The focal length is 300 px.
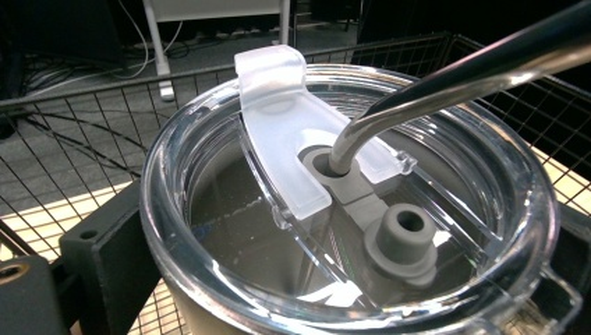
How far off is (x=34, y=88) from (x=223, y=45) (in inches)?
43.34

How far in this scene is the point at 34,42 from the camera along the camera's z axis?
5.304ft

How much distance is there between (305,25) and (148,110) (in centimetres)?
143.4

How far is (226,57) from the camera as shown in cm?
195.5

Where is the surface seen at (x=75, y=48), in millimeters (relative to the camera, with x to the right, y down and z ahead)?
(-1123, -611, 1540)

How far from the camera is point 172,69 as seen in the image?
5.951ft

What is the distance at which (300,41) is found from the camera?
218.0cm

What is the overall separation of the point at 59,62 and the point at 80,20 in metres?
0.481

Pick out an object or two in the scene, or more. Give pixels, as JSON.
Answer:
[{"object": "clear plastic lid", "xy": [349, 210]}, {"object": "bent metal straw", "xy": [445, 77]}]

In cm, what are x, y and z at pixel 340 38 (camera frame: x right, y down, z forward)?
(35.2, -96.5, 226.0)

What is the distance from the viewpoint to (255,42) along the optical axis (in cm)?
214.2

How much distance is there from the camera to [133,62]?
182.5 centimetres

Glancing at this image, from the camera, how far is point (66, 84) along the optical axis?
1594 mm

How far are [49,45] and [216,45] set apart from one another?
3.043 feet

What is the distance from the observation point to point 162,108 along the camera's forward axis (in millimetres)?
1546
